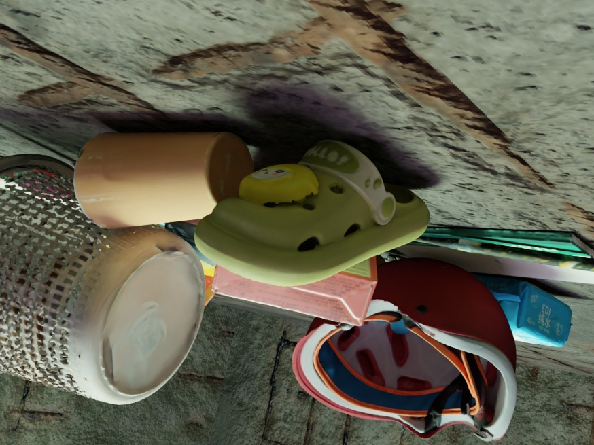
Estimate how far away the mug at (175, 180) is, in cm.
47.0
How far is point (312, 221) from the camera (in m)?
0.378
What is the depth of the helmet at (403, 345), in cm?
68.7
